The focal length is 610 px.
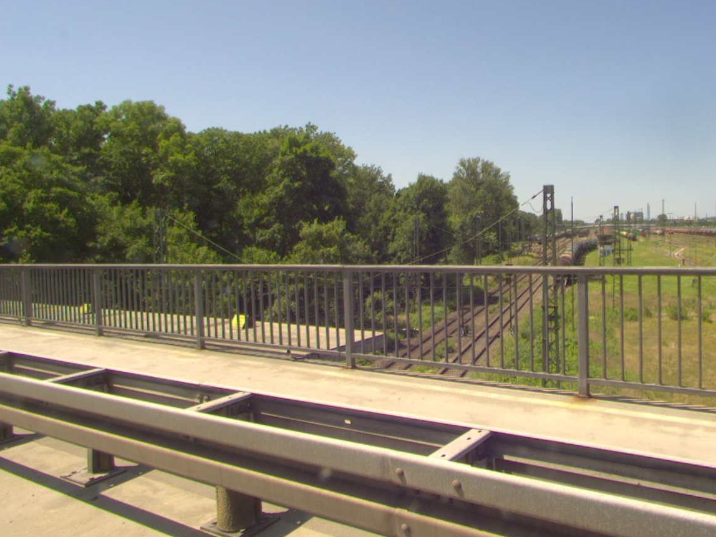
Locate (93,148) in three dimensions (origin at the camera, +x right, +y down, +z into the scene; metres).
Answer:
(-26.14, -11.49, 63.53)

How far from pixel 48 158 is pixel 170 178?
13.1 metres

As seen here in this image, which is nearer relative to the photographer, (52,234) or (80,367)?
(80,367)

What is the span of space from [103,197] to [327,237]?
20.8 m

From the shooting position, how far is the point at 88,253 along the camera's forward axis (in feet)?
172

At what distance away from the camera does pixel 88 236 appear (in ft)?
179

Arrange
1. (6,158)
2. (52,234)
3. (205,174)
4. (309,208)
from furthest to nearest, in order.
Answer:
(205,174)
(309,208)
(6,158)
(52,234)

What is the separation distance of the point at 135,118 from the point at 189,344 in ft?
209

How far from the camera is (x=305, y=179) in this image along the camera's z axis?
71431mm

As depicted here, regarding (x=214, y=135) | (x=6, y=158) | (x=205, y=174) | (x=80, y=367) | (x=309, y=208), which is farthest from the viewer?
(x=205, y=174)

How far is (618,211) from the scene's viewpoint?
60277 mm

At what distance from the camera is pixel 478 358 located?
47.0 meters

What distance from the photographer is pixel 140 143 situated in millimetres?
68114

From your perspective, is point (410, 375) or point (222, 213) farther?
point (222, 213)

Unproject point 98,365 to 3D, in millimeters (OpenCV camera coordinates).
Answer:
(-2839, 1031, 7116)

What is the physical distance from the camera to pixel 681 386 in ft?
115

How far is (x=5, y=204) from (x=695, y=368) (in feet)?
153

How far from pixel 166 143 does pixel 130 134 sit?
5450 mm

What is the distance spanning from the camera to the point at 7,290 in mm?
11247

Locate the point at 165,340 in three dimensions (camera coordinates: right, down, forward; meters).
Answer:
(-2.52, 0.91, 8.41)

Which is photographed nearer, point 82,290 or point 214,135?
point 82,290

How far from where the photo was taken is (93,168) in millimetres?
64286

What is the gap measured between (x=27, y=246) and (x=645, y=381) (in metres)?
40.9
